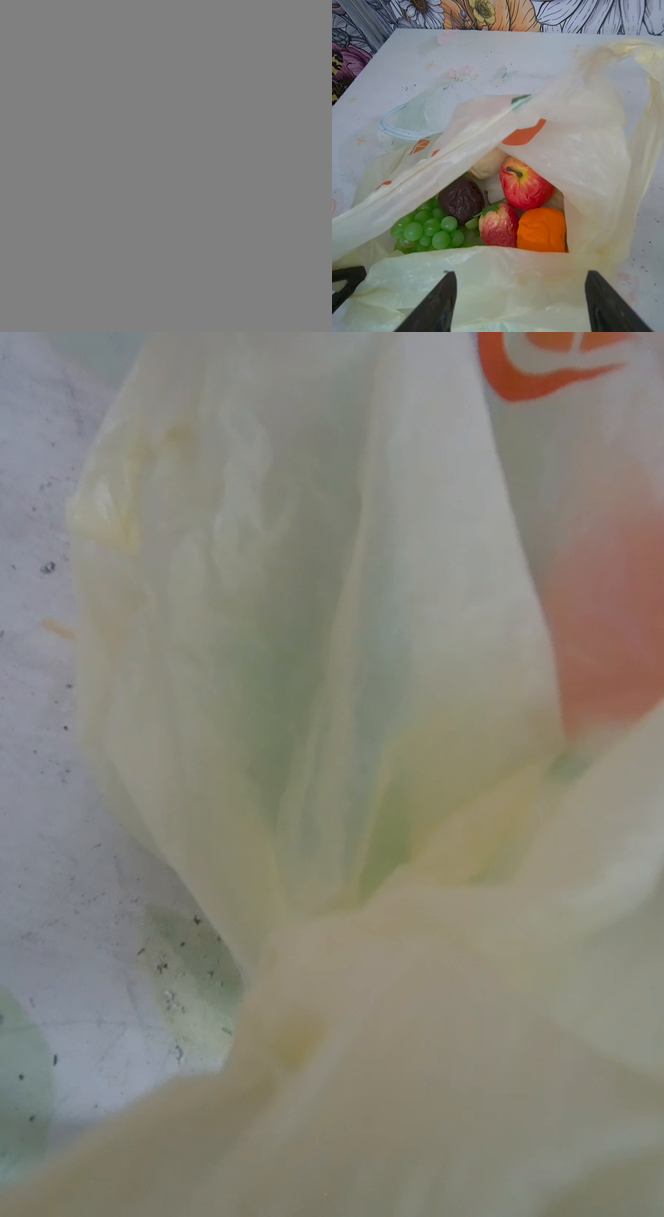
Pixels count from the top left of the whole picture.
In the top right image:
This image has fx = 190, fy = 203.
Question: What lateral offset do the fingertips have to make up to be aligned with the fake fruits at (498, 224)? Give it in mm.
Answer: 24 mm to the left.

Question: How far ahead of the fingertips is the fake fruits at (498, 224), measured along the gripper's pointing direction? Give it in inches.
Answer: ~4.1 in.

